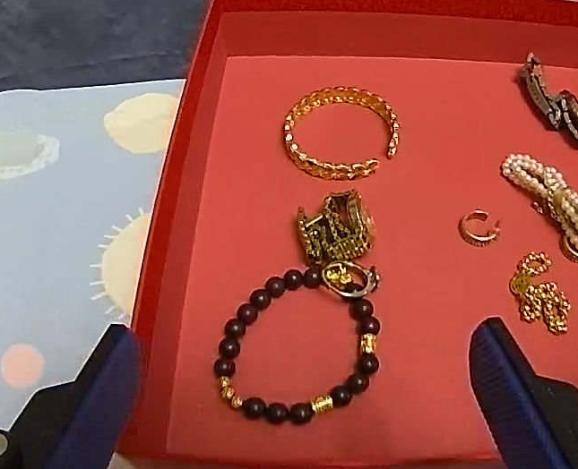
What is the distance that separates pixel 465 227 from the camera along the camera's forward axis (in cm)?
23.8

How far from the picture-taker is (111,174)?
0.868ft

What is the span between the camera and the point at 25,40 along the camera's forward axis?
0.739 metres

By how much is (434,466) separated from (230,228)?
0.140 m

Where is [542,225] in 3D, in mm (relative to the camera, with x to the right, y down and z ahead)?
(118, -3, 240)

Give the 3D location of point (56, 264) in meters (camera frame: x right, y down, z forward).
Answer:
(-0.104, 0.015, 0.234)

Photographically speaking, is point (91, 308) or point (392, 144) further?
point (392, 144)

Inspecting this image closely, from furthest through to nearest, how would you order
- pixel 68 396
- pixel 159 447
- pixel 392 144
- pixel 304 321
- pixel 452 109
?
pixel 452 109 → pixel 392 144 → pixel 304 321 → pixel 159 447 → pixel 68 396

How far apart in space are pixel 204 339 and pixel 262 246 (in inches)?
1.92

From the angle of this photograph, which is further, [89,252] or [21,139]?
[21,139]

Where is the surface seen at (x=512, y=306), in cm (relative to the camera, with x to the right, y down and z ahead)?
(9.2, 3.1, 21.7)

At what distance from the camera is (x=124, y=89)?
0.303m

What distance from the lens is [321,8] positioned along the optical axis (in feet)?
0.944

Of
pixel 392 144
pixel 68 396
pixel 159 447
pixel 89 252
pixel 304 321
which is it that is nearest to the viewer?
pixel 68 396

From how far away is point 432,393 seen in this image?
0.647 ft

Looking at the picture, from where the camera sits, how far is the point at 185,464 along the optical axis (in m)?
0.142

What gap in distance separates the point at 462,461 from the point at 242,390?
0.089 meters

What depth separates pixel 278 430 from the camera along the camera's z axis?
19.0cm

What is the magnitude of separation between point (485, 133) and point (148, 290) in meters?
0.192

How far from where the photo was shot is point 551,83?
29.7 cm

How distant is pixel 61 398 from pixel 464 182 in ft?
0.709

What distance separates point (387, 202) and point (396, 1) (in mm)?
118

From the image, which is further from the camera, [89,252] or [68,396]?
[89,252]
